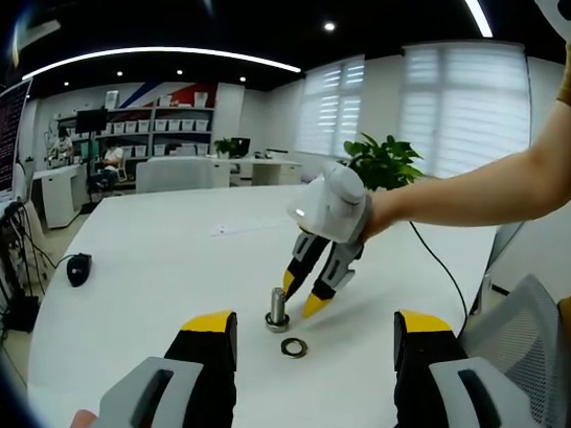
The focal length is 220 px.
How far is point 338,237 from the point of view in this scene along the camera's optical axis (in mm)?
218

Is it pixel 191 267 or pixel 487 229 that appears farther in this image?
pixel 487 229

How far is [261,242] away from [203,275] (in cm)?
20.8

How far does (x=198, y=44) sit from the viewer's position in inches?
121.48

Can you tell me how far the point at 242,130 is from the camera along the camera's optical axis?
526.5 centimetres

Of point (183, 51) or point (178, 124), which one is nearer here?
point (183, 51)

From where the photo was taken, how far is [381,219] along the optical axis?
0.815ft

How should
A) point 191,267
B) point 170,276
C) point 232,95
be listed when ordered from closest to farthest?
point 170,276, point 191,267, point 232,95

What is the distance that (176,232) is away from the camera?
0.578m

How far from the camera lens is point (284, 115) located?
477.3 centimetres

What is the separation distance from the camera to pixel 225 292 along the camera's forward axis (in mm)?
360

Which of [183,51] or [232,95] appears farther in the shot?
[232,95]

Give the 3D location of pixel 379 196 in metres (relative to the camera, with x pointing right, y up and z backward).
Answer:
(0.118, 0.023, -0.262)

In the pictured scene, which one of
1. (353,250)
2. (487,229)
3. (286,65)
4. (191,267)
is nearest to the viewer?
(353,250)

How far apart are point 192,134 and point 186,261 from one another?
4.852 meters

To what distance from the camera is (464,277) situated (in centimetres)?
41.6

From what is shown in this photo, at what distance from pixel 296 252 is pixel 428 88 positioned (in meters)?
2.925

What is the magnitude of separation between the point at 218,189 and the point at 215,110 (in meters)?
4.422

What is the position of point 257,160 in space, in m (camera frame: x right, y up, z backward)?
(-0.381, 0.718, -2.913)

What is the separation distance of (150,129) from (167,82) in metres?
1.232

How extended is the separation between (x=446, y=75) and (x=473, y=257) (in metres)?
2.571

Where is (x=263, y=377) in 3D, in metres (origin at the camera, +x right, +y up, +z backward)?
(-0.032, -0.189, -0.206)

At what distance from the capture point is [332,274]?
259 mm
